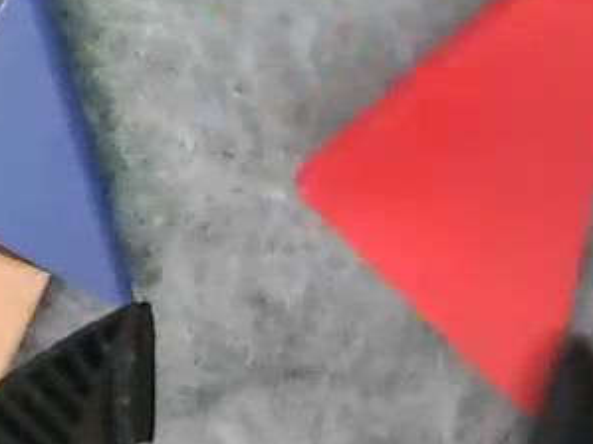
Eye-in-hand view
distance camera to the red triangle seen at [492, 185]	0.161m
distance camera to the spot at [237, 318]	0.180m
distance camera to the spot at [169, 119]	0.158m
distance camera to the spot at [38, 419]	0.102m
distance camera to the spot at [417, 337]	0.185m
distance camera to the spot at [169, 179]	0.164m
